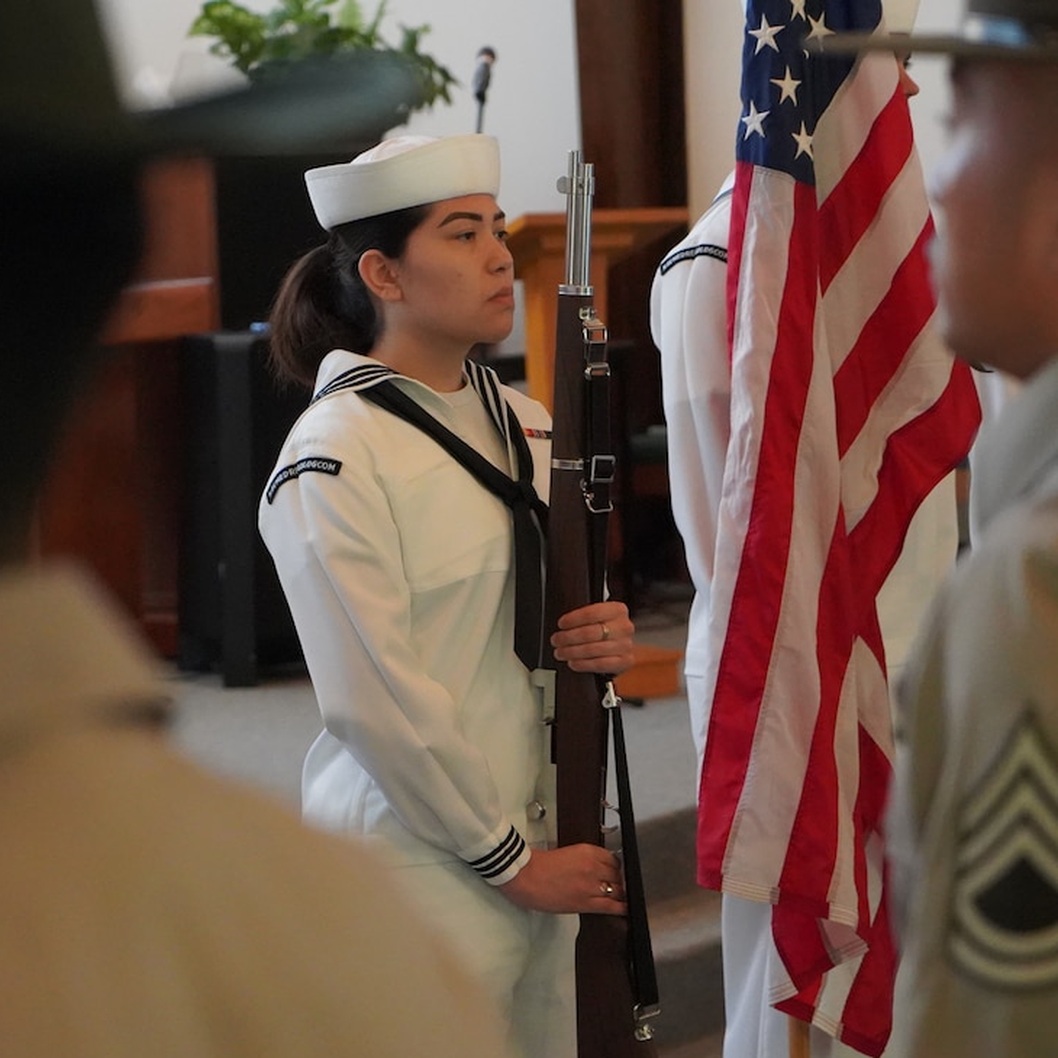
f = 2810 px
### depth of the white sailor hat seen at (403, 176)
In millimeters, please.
3480 mm

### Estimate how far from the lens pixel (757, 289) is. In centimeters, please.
351.0 cm

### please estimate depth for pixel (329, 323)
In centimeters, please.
354.1 cm

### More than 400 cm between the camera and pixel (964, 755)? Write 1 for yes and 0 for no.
0

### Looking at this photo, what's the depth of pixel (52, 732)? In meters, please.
2.054 m

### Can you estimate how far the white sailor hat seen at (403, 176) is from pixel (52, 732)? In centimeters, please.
154.6 cm

